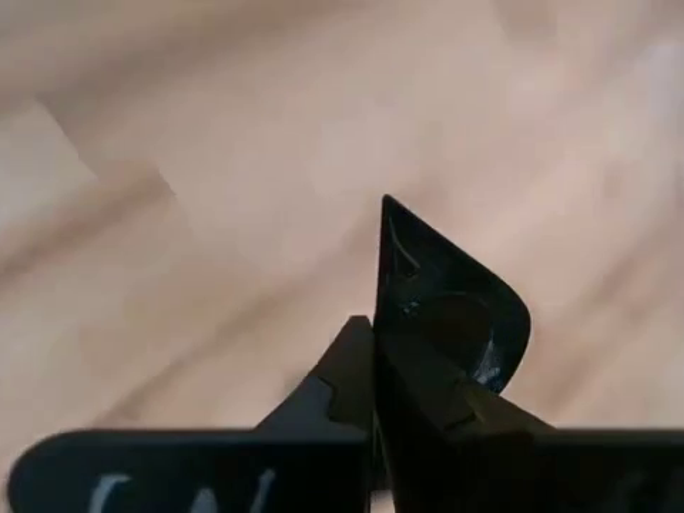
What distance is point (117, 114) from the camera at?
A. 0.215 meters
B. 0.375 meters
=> A.
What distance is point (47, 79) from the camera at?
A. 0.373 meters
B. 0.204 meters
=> B.
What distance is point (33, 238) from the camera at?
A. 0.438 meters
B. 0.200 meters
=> B.
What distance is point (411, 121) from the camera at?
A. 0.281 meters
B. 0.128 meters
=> A.
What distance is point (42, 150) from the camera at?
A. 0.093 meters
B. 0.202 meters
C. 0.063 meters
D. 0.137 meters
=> B.
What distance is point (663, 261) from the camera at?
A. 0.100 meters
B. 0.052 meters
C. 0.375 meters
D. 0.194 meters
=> C.
